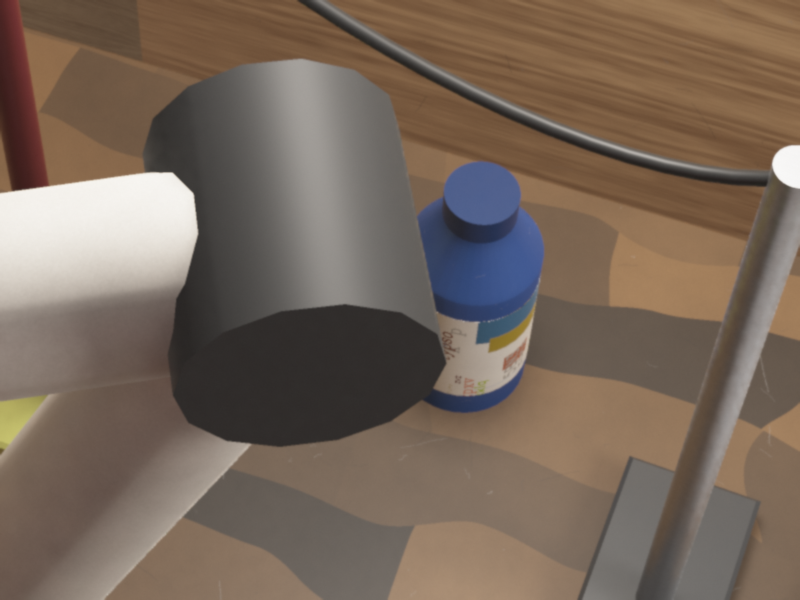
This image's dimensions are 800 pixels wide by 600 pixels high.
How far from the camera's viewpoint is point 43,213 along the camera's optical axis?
520 millimetres

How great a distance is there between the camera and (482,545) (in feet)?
2.953

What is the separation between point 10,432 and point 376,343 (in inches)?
16.63

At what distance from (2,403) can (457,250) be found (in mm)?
208

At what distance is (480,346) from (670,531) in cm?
12.3

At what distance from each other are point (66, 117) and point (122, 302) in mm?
510

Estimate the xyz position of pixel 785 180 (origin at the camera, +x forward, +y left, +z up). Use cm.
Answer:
(61.9, -11.0, 3.4)

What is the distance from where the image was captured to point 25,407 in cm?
90.9

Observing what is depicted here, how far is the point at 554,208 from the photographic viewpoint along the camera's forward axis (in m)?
0.992

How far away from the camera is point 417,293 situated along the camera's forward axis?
0.514m

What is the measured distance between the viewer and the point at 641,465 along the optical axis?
90.6cm

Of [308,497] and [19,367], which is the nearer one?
[19,367]

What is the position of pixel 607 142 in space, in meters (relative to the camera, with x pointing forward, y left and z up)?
(0.646, -0.062, 0.047)

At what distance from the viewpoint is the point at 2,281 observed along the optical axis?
1.681ft

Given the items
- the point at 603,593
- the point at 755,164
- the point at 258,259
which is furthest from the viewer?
the point at 755,164

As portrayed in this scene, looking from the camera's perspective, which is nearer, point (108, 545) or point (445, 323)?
point (108, 545)

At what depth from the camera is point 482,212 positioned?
0.837 metres
